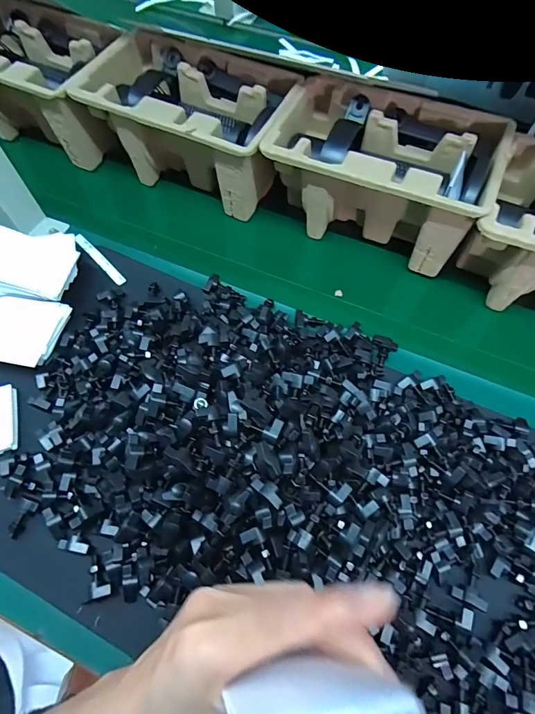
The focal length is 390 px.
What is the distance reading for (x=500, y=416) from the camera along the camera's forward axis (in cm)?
35.9

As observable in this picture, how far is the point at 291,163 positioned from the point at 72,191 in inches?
13.22

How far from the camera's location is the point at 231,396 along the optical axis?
0.30m

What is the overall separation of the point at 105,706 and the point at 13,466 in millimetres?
219

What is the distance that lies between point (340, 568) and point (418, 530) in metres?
0.08

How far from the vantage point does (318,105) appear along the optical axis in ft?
1.50

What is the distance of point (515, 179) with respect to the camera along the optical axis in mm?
412

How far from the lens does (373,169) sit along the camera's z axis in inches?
14.53

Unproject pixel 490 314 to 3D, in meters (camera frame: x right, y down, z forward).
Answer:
(0.263, -0.050, 0.460)

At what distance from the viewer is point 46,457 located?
0.34 m

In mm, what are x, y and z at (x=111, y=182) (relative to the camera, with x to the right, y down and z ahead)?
(-214, -239, 536)

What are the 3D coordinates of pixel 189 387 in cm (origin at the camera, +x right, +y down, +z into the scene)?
(-6.4, 2.5, 32.2)

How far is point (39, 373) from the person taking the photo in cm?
36.7

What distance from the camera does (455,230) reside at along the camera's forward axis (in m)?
0.38

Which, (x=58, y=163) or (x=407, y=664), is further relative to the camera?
(x=58, y=163)

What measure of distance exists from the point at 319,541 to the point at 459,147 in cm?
39.2

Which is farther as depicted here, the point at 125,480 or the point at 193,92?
the point at 193,92

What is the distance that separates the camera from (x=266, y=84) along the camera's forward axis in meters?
0.45

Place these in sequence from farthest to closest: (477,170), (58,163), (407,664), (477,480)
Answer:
(58,163) > (477,170) > (477,480) > (407,664)

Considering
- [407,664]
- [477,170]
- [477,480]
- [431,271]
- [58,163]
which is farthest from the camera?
[58,163]

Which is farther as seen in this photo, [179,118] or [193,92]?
[193,92]

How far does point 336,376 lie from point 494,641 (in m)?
0.23

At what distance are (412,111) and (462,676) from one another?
508mm
